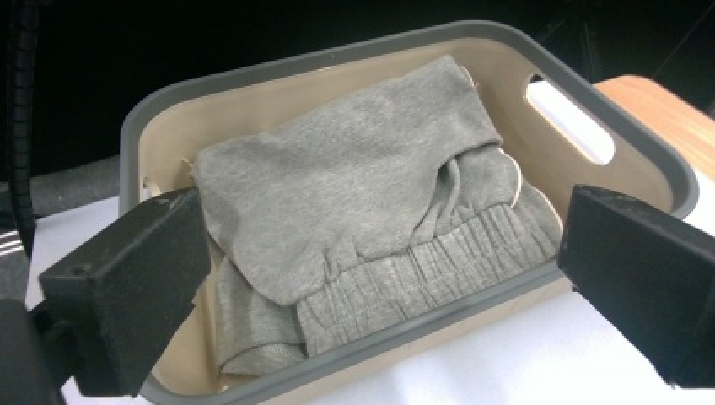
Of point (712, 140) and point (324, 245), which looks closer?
point (324, 245)

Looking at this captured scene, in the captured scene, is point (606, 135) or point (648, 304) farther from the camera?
point (606, 135)

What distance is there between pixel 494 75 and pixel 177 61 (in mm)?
905

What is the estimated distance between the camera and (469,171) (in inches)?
9.34

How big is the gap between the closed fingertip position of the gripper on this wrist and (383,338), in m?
0.048

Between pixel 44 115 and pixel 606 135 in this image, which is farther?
pixel 44 115

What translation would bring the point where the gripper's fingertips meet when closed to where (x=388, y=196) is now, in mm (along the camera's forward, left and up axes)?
(141, -13, 10)

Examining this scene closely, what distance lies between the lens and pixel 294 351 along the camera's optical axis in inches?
7.50

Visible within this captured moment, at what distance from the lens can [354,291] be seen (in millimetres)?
195

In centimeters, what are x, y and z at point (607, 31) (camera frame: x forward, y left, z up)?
(112.4, -77.6, 52.8)

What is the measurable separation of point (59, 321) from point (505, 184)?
8.53 inches

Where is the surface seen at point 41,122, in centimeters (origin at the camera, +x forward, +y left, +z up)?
(99.1, 86.0, 21.7)

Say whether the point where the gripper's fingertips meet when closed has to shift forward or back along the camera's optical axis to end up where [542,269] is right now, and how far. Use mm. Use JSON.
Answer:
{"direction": "forward", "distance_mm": 35}

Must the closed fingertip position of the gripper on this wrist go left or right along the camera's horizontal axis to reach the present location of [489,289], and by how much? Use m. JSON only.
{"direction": "right", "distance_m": 0.043}

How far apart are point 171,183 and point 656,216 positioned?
253 millimetres

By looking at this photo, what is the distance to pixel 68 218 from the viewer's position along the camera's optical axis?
0.281m

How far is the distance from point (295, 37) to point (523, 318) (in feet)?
3.079

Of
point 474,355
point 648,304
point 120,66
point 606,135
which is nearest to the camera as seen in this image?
point 648,304

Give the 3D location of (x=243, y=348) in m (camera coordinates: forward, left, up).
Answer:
(0.189, 0.059, -0.076)

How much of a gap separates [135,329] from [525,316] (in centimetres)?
22.2

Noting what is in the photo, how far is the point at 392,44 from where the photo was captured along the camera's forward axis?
0.868 ft

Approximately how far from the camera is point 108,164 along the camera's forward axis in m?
1.193

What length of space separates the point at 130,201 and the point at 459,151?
0.637ft

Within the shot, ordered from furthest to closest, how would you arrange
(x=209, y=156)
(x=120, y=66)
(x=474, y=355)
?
(x=120, y=66), (x=209, y=156), (x=474, y=355)

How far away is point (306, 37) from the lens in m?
0.978

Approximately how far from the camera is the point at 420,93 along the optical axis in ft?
0.893

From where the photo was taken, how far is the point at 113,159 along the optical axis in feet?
3.924
